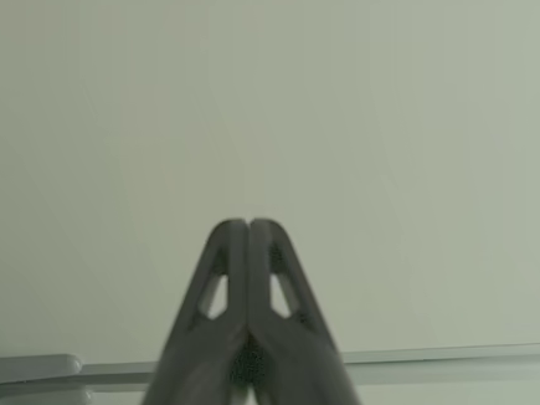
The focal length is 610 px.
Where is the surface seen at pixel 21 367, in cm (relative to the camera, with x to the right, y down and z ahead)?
(-37.3, 24.8, 90.0)

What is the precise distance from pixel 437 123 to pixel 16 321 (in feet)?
2.062

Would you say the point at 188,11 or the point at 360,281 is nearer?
the point at 188,11

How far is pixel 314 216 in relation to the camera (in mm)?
752

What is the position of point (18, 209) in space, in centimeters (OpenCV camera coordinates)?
(-31.0, 0.9, 73.7)

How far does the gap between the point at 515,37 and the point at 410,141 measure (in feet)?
0.505

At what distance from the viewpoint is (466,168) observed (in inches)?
28.16

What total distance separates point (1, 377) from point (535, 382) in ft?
2.660

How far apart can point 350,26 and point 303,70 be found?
0.216 ft

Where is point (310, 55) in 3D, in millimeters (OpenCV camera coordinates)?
(43, -154, 631)

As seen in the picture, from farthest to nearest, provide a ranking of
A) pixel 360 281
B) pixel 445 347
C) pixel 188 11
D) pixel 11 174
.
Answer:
pixel 445 347 → pixel 360 281 → pixel 11 174 → pixel 188 11

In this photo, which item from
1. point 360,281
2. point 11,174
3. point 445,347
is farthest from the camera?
point 445,347

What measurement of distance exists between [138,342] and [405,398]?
1.390ft

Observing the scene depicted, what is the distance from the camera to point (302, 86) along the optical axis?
2.134 feet

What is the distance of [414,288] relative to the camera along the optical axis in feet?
2.709

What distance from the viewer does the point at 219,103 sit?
66.0 centimetres

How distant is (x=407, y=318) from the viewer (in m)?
0.860

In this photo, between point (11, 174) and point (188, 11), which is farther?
point (11, 174)

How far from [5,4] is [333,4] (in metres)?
0.326

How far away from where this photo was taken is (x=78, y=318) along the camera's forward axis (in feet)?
2.788

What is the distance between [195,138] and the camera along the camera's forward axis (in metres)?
0.686

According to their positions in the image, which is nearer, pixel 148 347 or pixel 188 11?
pixel 188 11

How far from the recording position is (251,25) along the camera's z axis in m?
0.612
